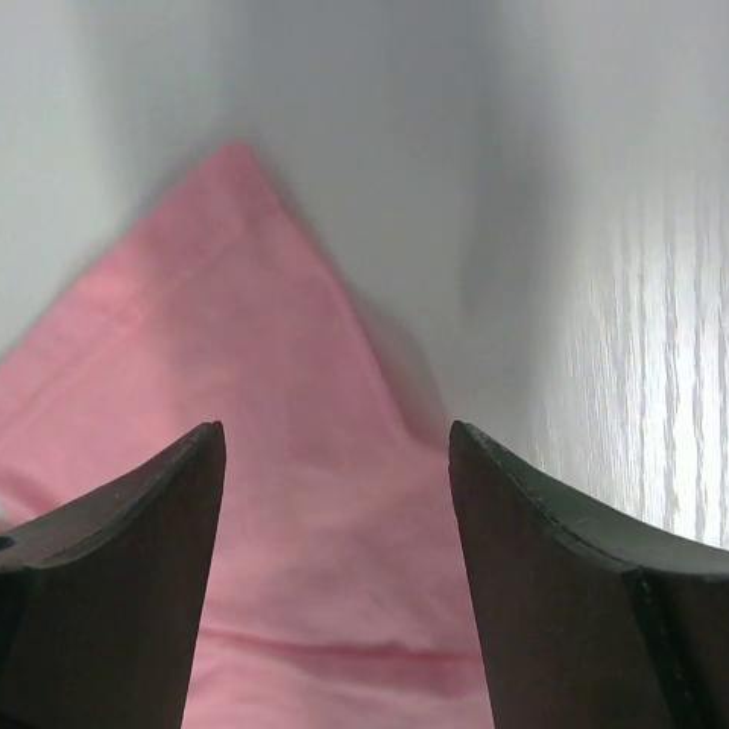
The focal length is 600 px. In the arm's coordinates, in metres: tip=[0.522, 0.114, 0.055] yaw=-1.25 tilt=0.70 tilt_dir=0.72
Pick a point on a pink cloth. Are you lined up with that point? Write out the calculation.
Pink cloth: pixel (213, 318)
Where the gripper would land if lowered straight down: (370, 398)
Error right in the image ≈ -0.052 m
Error up in the image ≈ 0.022 m
Image right, in the arm's axes = (cos(yaw), sin(yaw)) = (cos(-1.25), sin(-1.25)) = (0.315, -0.949)
Image up, in the arm's axes = (-sin(yaw), cos(yaw)) = (0.949, 0.315)
Move = error right · image right + error up · image up = -0.052 · (0.315, -0.949) + 0.022 · (0.949, 0.315) = (0.004, 0.056) m
Goal = tip + move = (0.522, 0.114) + (0.004, 0.056) = (0.526, 0.170) m
Length of the move = √(0.004² + 0.056²) = 0.056 m
Lined up (within 0.02 m)? 0.056 ≥ 0.02, so no
